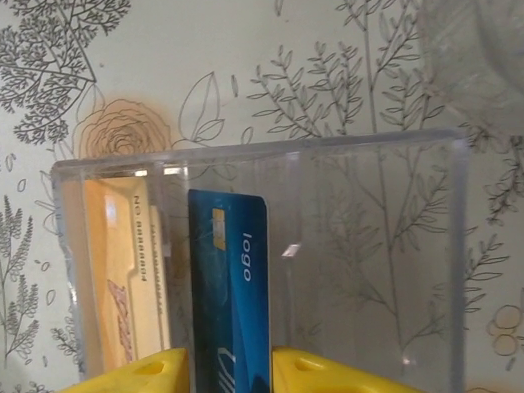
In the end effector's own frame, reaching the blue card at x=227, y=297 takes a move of 0.0 centimeters to the left, 1.2 centimeters up and 1.1 centimeters forward.
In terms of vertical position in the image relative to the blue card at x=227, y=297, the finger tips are further down.
